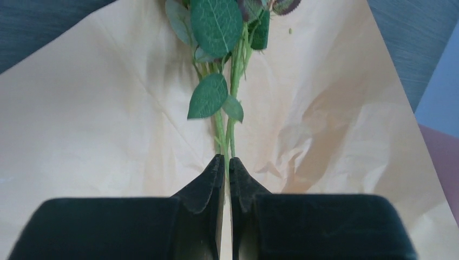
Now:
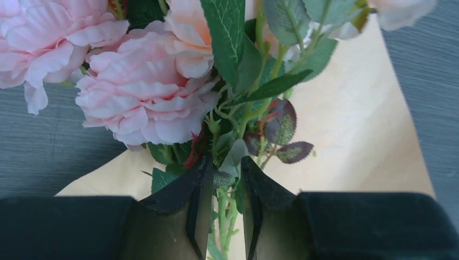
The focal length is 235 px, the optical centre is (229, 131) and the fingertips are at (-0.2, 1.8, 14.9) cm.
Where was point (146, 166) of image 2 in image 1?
[157, 20]
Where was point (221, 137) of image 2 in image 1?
out of view
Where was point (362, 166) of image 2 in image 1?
[326, 38]
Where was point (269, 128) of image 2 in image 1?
out of view
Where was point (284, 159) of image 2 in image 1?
[280, 11]
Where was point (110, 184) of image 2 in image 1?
[125, 34]
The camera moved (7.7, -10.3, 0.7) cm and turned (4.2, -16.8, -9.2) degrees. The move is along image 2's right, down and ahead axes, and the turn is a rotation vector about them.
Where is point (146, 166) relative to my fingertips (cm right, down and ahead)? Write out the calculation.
Match in image 1: (157, 20)
Lens distortion: small
Corrected for the turn = (157, 20) rotated by (-4.2, 16.8, 9.2) degrees = (245, 40)
Shift in y = 40 - 166 = -126 px
Pixels from centre = 40 - 131 = -91 px
Depth = (focal length * move down - pixels from centre * move ahead) / shift = (235 * (-10.3) - (-91) * 0.7) / (-126) = (-2420.5 - (-63.7)) / (-126) = -2356.8 / (-126) = 18.7 cm
Right of the camera = (x - centre x) * depth / focal length = (146 - 229) * 18.7 / 235 = -6.6 cm
Down from the camera = (y - centre y) * depth / focal length = (166 - 131) * 18.7 / 235 = 2.8 cm
Offset = (right, down, depth) - fingertips = (-6.6, 2.8, 18.7) - (-0.2, 1.8, 14.9) = (-6.4, 1.0, 3.8) cm
Between the fingers? no
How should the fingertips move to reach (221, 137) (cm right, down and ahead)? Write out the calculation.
Match in image 1: out of view, so can't triangulate
Depth by eye: about 13.5 cm
Right of the camera = (x - centre x) * depth / focal length = (221 - 229) * 13.5 / 235 = -0.5 cm
Down from the camera = (y - centre y) * depth / focal length = (137 - 131) * 13.5 / 235 = 0.3 cm
Offset = (right, down, depth) - fingertips = (-0.5, 0.3, 13.5) - (-0.2, 1.8, 14.9) = (-0.3, -1.5, -1.4) cm
Between the fingers? no
